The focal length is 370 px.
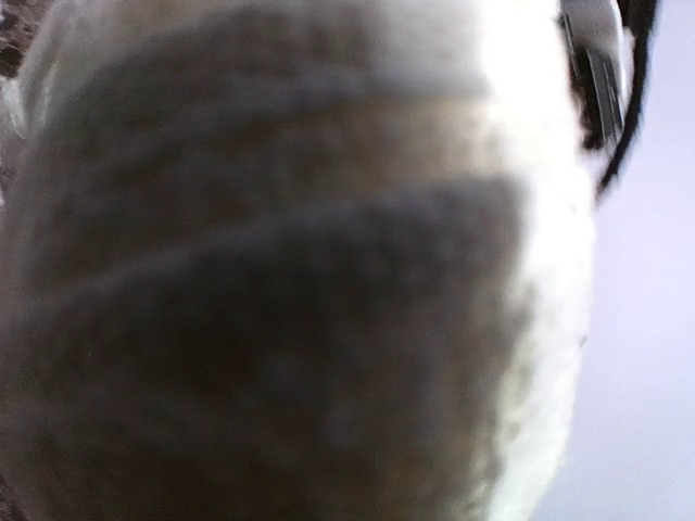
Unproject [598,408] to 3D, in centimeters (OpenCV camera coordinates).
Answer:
(39.7, 22.3, 43.8)

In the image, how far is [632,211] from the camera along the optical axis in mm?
433

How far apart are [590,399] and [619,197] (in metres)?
0.307

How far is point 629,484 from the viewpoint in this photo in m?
0.401

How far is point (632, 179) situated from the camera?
0.431 m

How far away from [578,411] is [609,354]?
99 mm

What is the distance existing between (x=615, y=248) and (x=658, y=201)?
11.1cm

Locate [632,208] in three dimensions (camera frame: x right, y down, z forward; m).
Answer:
(0.442, -0.079, 0.433)

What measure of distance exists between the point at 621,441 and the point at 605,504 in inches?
4.76

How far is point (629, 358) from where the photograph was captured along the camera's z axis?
425mm

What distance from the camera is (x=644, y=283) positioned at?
423 millimetres

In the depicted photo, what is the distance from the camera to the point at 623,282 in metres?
0.436

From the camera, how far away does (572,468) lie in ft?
1.456

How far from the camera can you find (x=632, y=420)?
0.414 m

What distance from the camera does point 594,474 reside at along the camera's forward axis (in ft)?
1.405

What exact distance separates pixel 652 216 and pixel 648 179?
0.057 meters

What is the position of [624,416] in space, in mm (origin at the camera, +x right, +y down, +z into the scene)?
(443, 239, 420)
